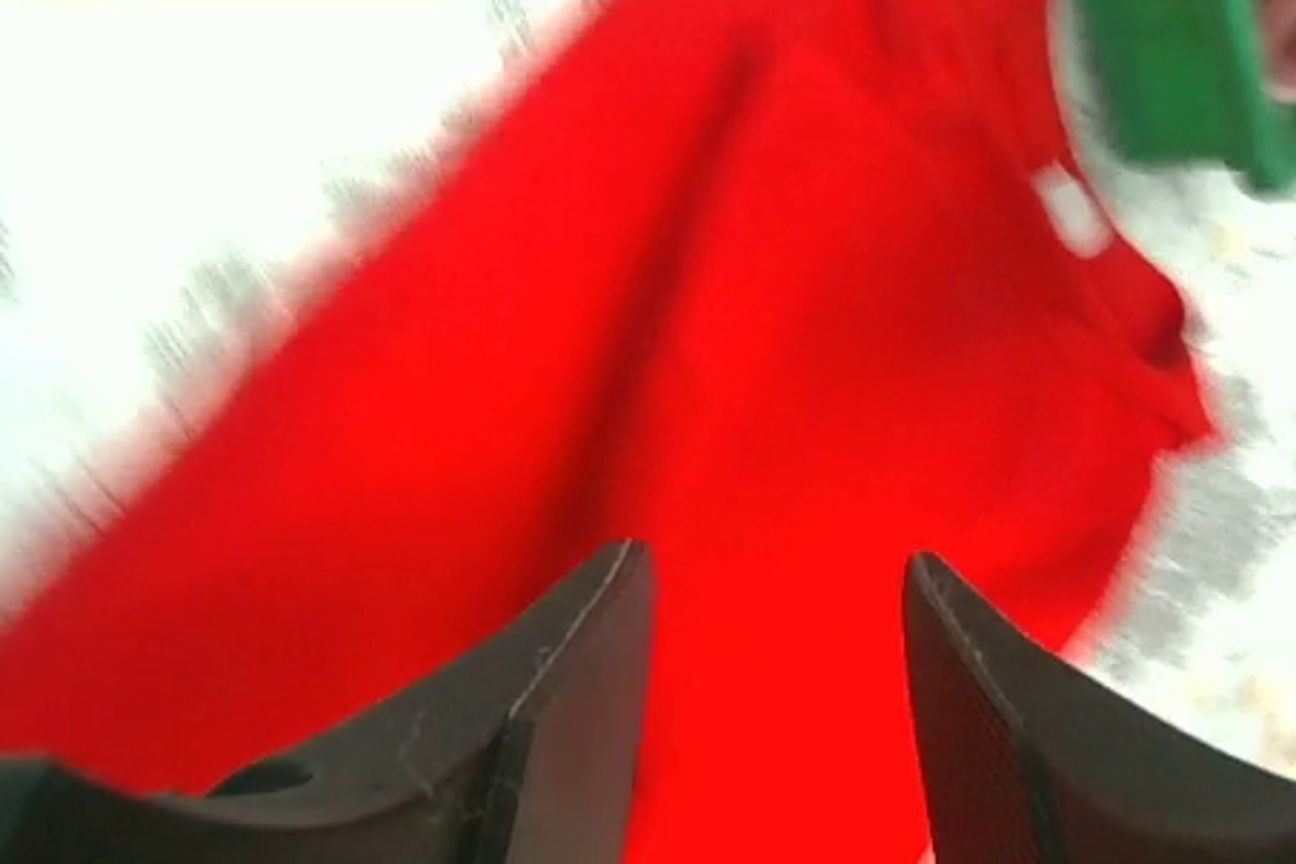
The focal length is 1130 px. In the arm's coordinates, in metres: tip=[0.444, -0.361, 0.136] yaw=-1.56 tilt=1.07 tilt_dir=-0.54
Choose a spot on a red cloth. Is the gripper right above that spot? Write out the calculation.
Red cloth: pixel (739, 307)
Where the gripper would land: (406, 508)
Gap right in the image ~ 0.081 m
Gap up in the image ~ 0.045 m
Image right, in the arm's axes = (cos(yaw), sin(yaw)) = (cos(-1.56), sin(-1.56)) = (0.011, -1.000)
Image up, in the arm's axes = (-sin(yaw), cos(yaw)) = (1.000, 0.011)
Move = gap right * image right + gap up * image up = 0.081 * (0.011, -1.000) + 0.045 * (1.000, 0.011) = (0.046, -0.081) m
Goal = tip + move = (0.444, -0.361) + (0.046, -0.081) = (0.490, -0.442) m
Length of the move = sqrt(0.046**2 + (-0.081)**2) = 0.093 m
Lined up (within 0.02 m)? 0.093 >= 0.02, so no
